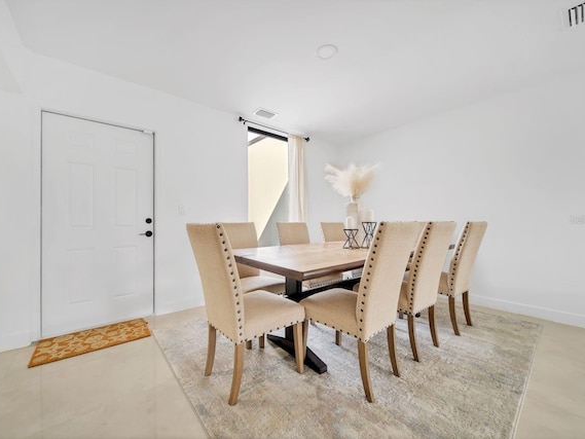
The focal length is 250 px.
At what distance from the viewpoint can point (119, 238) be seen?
2.51 metres

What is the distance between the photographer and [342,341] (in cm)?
213

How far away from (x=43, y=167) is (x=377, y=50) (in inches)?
121

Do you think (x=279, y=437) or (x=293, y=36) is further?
(x=293, y=36)

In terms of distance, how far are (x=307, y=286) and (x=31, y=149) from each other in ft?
9.03

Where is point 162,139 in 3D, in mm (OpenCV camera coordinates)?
(-1454, -894, 2743)

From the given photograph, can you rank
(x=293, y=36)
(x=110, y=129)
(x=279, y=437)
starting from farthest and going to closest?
1. (x=110, y=129)
2. (x=293, y=36)
3. (x=279, y=437)

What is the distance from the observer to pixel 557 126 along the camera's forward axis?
272cm

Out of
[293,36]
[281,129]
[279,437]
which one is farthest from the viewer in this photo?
[281,129]

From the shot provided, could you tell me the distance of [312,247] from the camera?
2390 mm

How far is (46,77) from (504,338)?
15.0ft

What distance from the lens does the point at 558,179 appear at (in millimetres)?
2711

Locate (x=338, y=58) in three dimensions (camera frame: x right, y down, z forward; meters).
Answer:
(0.40, -1.42, 2.24)

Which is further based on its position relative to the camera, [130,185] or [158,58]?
[130,185]

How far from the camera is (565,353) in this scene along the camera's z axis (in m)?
2.04

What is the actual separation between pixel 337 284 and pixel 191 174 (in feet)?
6.80

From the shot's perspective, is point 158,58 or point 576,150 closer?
point 158,58

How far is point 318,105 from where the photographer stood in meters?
3.15

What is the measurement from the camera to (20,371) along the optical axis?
5.28 ft

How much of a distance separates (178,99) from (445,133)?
11.2 feet

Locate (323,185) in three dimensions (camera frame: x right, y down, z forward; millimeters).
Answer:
(531, -600, 4495)

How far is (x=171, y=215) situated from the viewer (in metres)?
2.80

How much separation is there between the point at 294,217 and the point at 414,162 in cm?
194
